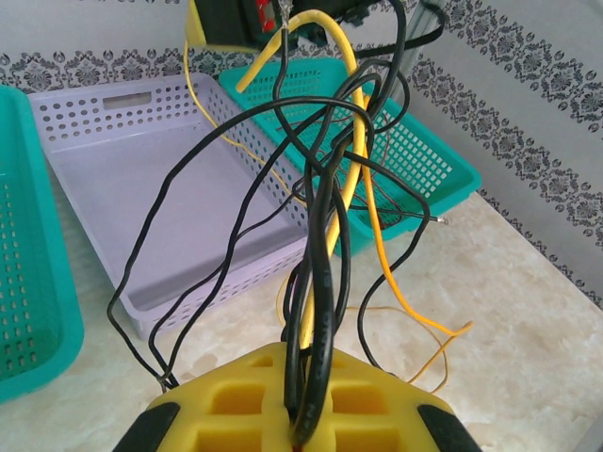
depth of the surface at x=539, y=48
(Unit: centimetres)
Somewhere near 62.2 cm.
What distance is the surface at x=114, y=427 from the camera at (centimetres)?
Estimated at 32.5 cm.
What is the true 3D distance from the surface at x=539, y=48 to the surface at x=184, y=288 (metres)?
It comes to 0.688 m.
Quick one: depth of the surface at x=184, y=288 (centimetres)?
Depth: 42.4 cm.
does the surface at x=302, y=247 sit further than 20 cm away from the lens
Yes
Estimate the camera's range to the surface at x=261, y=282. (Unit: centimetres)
Around 44.8 cm.
